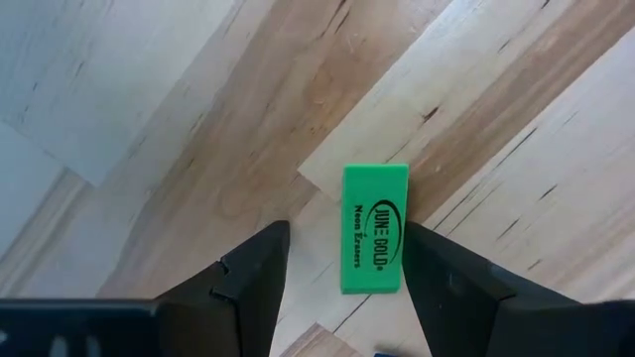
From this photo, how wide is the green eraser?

0.7 inches

